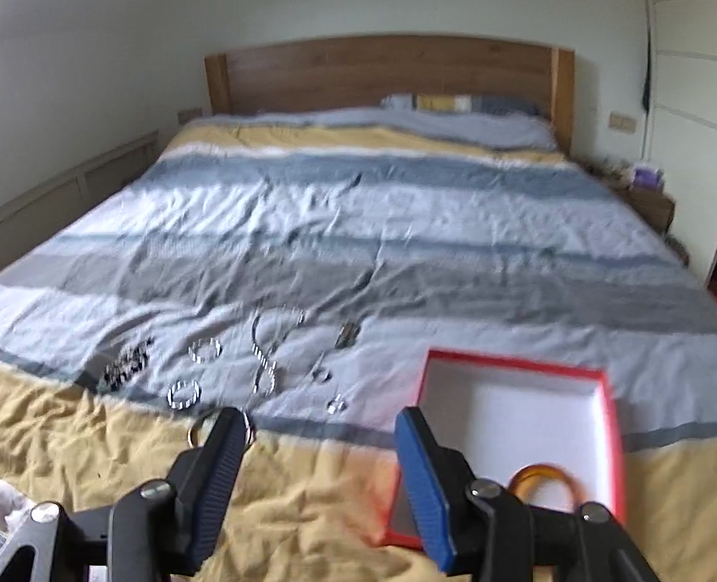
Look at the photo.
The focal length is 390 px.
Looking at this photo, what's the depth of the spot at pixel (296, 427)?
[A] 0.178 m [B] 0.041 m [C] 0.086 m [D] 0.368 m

[D]

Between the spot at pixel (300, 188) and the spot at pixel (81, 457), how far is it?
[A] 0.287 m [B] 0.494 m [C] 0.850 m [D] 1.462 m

[C]

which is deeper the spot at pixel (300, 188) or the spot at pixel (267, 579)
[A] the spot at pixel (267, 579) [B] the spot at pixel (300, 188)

[B]

